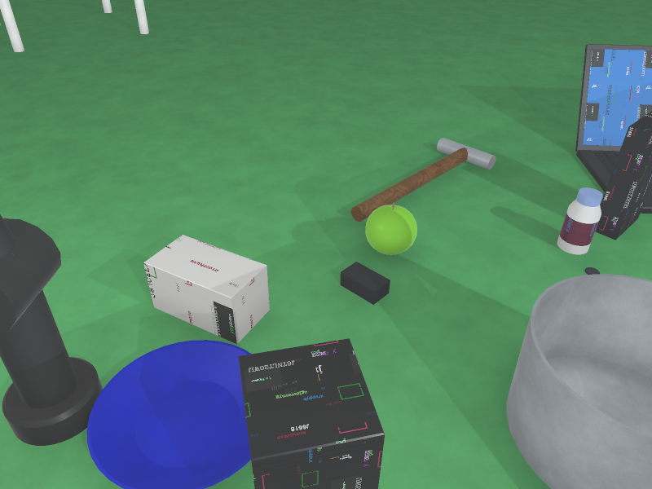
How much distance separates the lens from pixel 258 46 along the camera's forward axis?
161.9 centimetres

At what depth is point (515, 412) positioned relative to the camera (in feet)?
1.607

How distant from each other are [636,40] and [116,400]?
75.35 inches

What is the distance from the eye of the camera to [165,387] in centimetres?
53.8

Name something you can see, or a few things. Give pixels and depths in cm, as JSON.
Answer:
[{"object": "block", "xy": [364, 283], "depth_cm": 65.2}, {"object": "hammer", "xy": [425, 176], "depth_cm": 88.5}, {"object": "bottle", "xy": [580, 222], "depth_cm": 71.4}, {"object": "box", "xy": [209, 287], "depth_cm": 56.7}]

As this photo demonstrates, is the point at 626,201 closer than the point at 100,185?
Yes

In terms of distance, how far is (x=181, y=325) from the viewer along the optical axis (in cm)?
61.8

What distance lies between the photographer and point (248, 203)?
848 mm

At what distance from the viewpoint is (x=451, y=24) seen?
6.152 ft

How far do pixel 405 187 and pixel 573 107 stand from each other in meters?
0.619

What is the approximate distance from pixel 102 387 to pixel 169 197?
1.315 ft

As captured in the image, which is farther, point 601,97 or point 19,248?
point 601,97

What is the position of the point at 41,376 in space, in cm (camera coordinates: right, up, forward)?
(-25.0, -11.5, 45.9)

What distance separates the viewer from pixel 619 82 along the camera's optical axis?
980 millimetres

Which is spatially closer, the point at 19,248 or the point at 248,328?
the point at 19,248

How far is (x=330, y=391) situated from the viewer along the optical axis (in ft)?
0.981

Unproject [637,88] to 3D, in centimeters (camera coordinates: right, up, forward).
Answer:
(58.4, 29.2, 98.0)

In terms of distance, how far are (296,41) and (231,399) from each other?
1389mm
